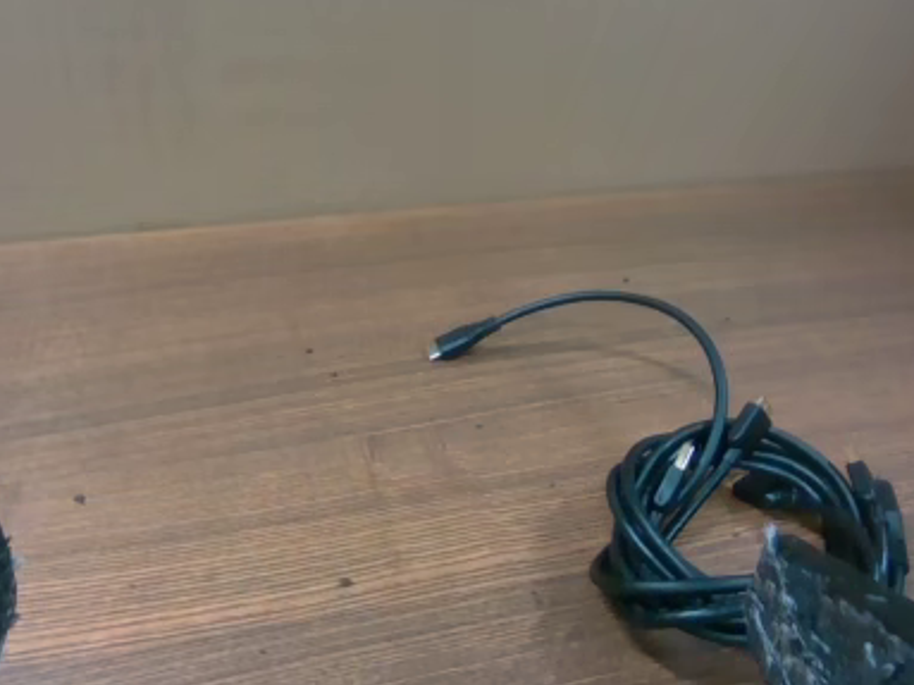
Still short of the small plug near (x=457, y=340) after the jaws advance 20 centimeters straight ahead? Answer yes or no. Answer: yes
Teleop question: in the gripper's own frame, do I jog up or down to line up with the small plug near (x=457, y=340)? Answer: down
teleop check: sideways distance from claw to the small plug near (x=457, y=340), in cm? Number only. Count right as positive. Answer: 3.7
